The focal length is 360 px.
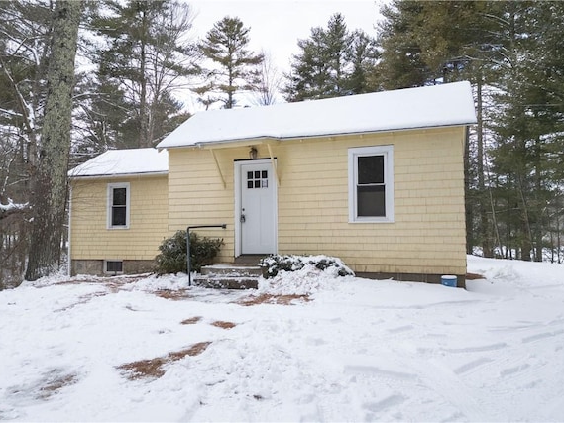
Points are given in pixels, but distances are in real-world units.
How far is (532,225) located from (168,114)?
56.9 ft

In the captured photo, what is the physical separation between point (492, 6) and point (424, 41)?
2.43m

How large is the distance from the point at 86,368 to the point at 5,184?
10810 millimetres

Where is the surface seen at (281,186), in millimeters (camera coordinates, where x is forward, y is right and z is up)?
(7531, -17, 514)

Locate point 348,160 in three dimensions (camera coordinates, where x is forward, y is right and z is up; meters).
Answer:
(7.05, 1.30, 0.99)

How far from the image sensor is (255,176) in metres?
7.93

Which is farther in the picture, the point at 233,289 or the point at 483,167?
the point at 483,167

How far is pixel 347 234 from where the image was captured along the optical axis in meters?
7.03

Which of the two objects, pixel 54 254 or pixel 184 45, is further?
pixel 184 45

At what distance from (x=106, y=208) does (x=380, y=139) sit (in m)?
8.34

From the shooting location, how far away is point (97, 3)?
581 inches

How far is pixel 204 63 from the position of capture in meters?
19.2

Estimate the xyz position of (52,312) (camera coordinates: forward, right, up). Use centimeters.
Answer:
(476, -295, -130)

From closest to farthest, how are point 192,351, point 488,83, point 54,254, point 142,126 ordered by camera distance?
point 192,351
point 54,254
point 488,83
point 142,126

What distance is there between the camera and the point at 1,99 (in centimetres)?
1275

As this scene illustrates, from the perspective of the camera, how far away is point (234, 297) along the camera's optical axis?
590 centimetres

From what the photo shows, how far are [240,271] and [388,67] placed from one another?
1224 cm

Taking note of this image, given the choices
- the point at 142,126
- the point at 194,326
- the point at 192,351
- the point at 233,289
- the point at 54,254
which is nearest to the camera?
the point at 192,351

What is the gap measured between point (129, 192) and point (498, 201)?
46.5 feet

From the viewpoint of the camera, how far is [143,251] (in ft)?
34.8

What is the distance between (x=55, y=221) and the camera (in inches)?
310

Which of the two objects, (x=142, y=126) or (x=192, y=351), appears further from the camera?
(x=142, y=126)

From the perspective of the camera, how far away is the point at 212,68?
19412 millimetres
